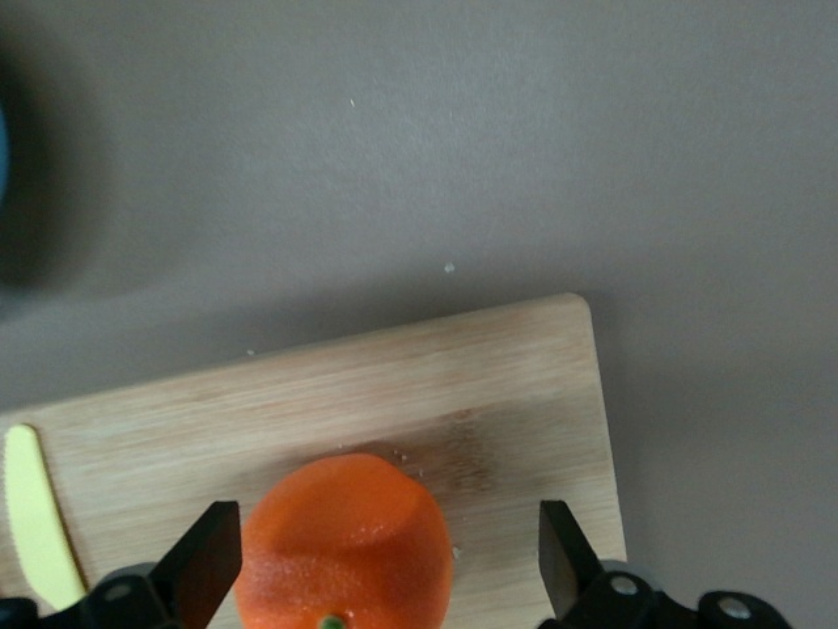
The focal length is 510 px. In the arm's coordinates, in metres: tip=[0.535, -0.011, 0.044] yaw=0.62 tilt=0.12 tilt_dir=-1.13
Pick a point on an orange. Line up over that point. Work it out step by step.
Orange: pixel (382, 531)
Going straight down, the gripper lands at: (391, 509)
Offset right in the picture ≈ -0.002 m
Offset up in the picture ≈ -0.003 m
Picture right, in the arm's axes = (cos(yaw), sin(yaw)) = (cos(0.62), sin(0.62)) = (0.814, 0.581)
Picture up, in the arm's axes = (-sin(yaw), cos(yaw)) = (-0.581, 0.814)
Move = offset right · picture right + offset up · picture up = -0.002 · (0.814, 0.581) + (-0.003) · (-0.581, 0.814) = (0.000, -0.004) m
Goal = tip + move = (0.535, -0.011) + (0.000, -0.004) = (0.535, -0.015) m
Distance to move = √(0.000² + (-0.004)²) = 0.004 m
Already lined up (within 0.02 m)? 0.004 < 0.02, so yes
